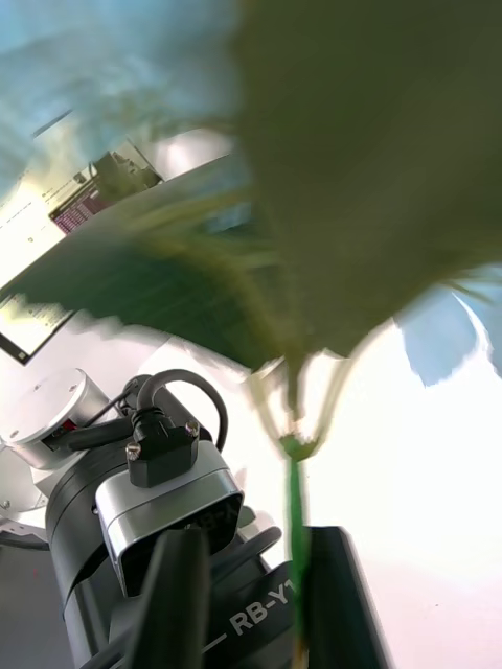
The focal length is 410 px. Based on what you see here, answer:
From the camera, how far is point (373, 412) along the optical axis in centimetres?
44.8

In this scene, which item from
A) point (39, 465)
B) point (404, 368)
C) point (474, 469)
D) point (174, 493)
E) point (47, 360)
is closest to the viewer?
point (174, 493)

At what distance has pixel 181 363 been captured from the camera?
85.1 centimetres

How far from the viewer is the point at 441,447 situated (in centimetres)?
37.0

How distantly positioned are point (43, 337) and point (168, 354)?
3.645ft

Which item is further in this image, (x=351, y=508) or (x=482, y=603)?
(x=351, y=508)

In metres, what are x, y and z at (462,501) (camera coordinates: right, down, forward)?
(0.176, 0.134, 0.329)

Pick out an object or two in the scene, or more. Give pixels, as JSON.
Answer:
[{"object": "green stem", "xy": [296, 523]}]

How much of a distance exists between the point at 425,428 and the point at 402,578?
13.6 centimetres

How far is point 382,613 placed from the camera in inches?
12.33

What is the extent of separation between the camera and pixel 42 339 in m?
1.777

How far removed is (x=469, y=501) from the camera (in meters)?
0.326

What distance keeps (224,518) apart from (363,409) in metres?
0.323

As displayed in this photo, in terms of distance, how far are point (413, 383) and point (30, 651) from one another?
1.972 meters

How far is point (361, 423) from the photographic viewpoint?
1.473 ft

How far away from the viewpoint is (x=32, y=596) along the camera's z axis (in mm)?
1865

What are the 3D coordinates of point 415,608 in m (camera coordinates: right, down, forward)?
(0.126, 0.203, 0.301)
